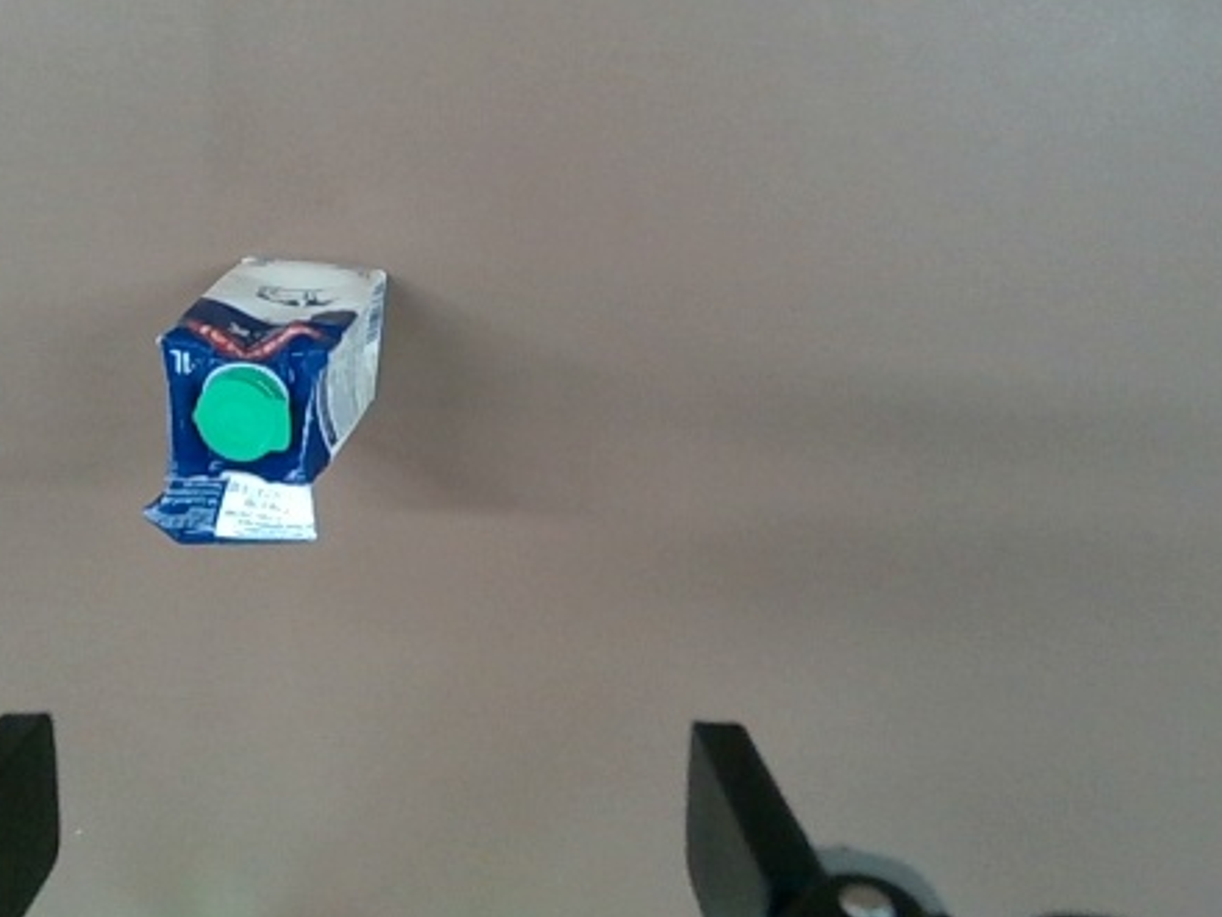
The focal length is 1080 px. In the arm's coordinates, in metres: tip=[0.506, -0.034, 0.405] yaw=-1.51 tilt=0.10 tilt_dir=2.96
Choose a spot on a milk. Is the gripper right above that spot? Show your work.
Milk: pixel (268, 404)
Where the gripper would land: (443, 308)
Error right in the picture ≈ -0.055 m
Error up in the picture ≈ 0.000 m
Picture right, in the arm's axes = (cos(yaw), sin(yaw)) = (cos(-1.51), sin(-1.51)) = (0.061, -0.998)
Picture up, in the arm's axes = (-sin(yaw), cos(yaw)) = (0.998, 0.061)
Move = error right * picture right + error up * picture up = -0.055 * (0.061, -0.998) + 0.000 * (0.998, 0.061) = (-0.003, 0.055) m
Target = tip + move = (0.506, -0.034) + (-0.003, 0.055) = (0.503, 0.021) m
Distance to move = sqrt((-0.003)^2 + 0.055^2) = 0.055 m
Lined up (within 0.02 m)? 0.055 >= 0.02, so no
